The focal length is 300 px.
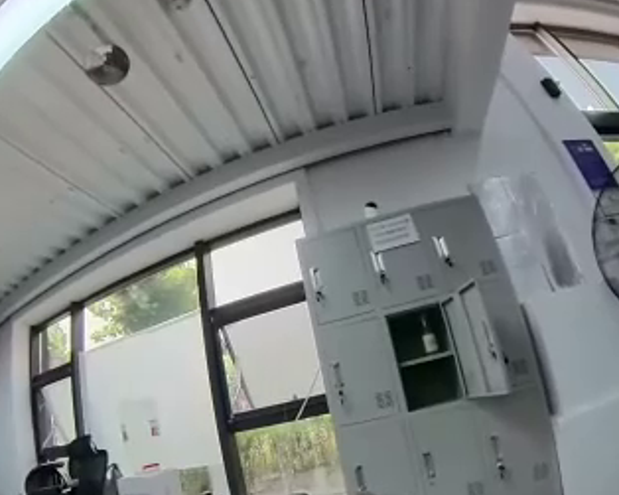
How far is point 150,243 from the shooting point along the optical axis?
2.441 m

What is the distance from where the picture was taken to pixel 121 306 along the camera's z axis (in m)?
2.679

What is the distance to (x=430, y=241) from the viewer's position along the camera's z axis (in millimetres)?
1325

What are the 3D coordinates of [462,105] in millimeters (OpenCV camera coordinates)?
(986, -1005, 1919)

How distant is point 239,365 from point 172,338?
691mm

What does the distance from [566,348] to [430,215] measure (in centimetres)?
82.6

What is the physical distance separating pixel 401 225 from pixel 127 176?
6.731 ft

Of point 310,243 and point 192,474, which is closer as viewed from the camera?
point 310,243

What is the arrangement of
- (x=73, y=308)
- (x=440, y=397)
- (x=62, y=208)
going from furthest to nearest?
(x=73, y=308) > (x=62, y=208) > (x=440, y=397)

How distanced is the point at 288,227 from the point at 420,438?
6.151ft

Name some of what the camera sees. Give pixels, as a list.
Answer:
- lockers [411, 379]

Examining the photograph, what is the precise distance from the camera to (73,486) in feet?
3.273

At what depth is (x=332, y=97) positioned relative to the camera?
6.864 feet

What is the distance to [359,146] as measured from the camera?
7.246 ft

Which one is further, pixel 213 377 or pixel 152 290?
pixel 152 290

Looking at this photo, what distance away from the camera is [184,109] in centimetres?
191.0

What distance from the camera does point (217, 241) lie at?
2592 millimetres

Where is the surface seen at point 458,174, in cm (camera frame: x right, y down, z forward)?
(98.2, -53.4, 196.3)
